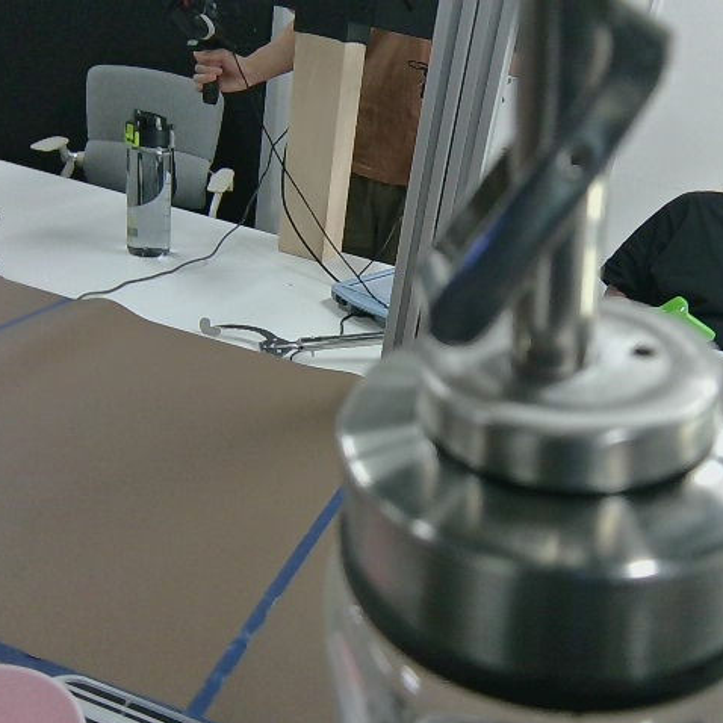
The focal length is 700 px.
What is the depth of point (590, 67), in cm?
12.3
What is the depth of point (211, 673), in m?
0.387
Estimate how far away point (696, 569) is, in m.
0.130
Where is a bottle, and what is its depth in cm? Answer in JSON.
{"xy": [150, 136], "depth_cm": 111.2}
